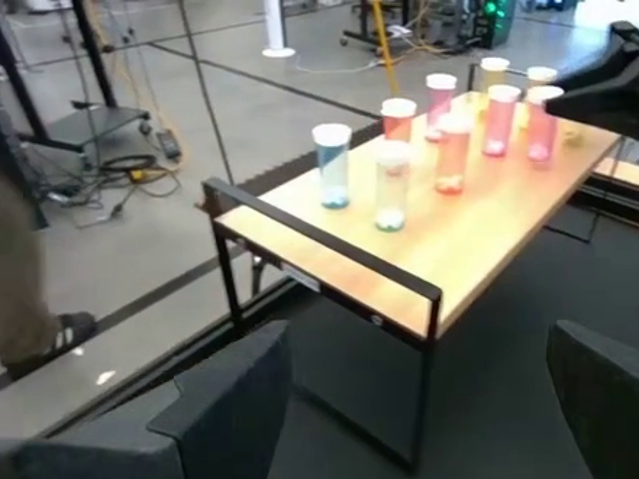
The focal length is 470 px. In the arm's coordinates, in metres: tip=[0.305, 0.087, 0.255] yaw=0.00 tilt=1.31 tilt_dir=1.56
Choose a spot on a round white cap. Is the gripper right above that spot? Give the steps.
Round white cap: pixel (444, 81)
Where the gripper would land: below the image
Gap right in the image ≈ 0.055 m
Gap up in the image ≈ 0.392 m
Image right, in the arm's axes = (cos(yaw), sin(yaw)) = (cos(0.00), sin(0.00)) = (1.000, 0.000)
Image up, in the arm's axes = (-sin(yaw), cos(yaw)) = (0.000, 1.000)
Move = gap right × image right + gap up × image up = 0.055 × (1.000, 0.000) + 0.392 × (0.000, 1.000) = (0.055, 0.392) m
New position = tip + move = (0.305, 0.087) + (0.055, 0.392) = (0.360, 0.479) m
Length of the move = √(0.055² + 0.392²) = 0.396 m
Lined up (within 0.02 m)? 0.396 ≥ 0.02, so no
